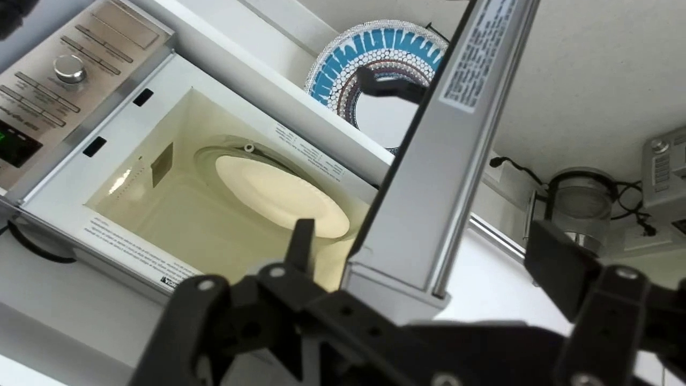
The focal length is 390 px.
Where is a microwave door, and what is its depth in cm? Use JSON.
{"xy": [418, 203], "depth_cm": 14.6}
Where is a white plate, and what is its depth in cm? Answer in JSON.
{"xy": [278, 193], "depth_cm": 62.9}
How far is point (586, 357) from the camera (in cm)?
7.6
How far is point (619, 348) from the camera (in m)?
0.081
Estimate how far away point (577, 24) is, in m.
0.794
